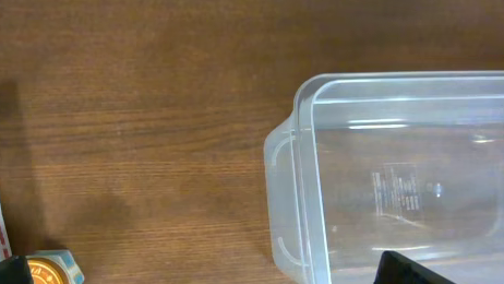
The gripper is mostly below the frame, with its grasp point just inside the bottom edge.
The gap between the jaw tips and the container at (410, 153) is about 26.9 cm.
